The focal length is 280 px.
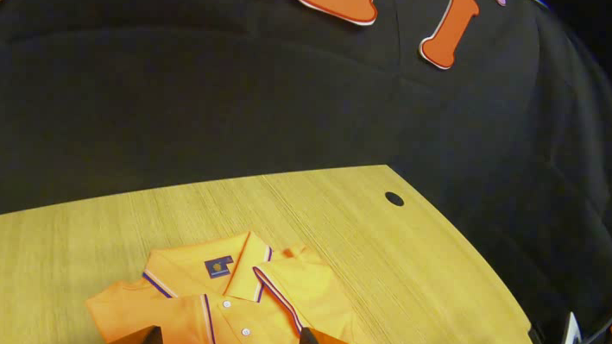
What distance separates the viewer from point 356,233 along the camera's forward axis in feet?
1.63

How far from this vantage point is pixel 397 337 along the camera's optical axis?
31.9 centimetres

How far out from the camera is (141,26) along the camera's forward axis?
246 mm

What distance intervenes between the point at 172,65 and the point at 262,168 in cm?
30.2

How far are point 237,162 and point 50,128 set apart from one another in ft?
1.09

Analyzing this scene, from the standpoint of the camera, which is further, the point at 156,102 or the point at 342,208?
the point at 342,208

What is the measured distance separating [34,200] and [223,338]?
0.40 metres

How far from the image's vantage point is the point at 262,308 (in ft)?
0.96

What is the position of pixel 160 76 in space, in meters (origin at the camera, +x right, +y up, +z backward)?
(-0.175, 0.153, -0.308)

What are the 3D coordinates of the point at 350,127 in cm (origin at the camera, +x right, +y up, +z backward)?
(9.8, 11.2, -59.4)

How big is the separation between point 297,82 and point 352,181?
32.6 cm

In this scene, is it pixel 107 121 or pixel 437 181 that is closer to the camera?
pixel 107 121

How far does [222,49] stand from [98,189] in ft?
1.05

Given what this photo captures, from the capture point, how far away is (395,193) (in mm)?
693

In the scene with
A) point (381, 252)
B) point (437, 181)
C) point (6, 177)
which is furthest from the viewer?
point (437, 181)

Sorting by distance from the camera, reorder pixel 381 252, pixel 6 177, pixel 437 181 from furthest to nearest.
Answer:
pixel 437 181
pixel 381 252
pixel 6 177

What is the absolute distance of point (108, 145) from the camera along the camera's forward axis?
32.6cm

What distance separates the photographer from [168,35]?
27.5 cm

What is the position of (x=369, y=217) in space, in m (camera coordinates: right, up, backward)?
(0.132, -0.101, -0.555)

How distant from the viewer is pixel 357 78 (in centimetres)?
50.4

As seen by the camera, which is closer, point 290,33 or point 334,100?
point 290,33

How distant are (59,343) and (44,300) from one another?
0.07 meters

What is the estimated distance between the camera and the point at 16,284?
17.6 centimetres
